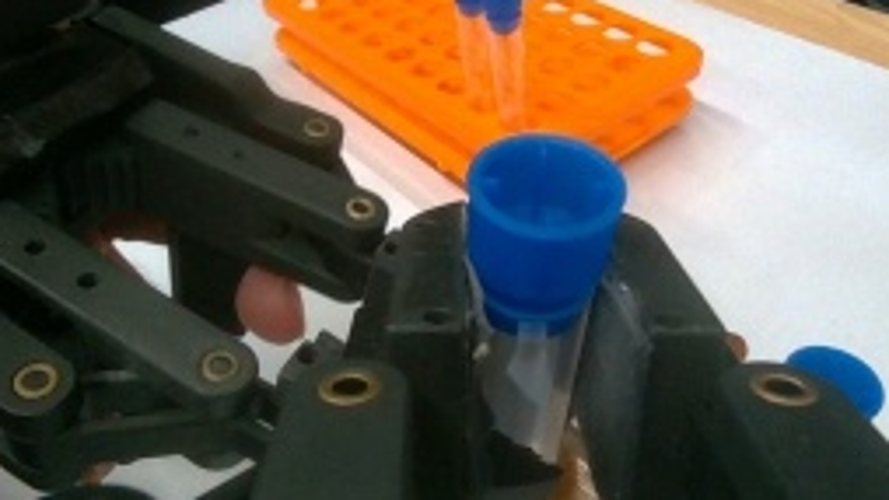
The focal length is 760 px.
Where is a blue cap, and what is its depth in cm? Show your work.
Pixel: (547, 190)
Endpoints: (546, 134), (546, 330)
Size in the image = 330 - 134 = 196 px
Actual size: about 1.9 cm
Depth = focal length * actual size / size in the image = 760 * 1.9 / 196 = 7.4 cm
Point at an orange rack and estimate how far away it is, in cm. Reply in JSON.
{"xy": [362, 12], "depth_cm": 43.4}
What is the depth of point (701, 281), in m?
0.318
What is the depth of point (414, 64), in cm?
38.3
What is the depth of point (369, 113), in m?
0.418
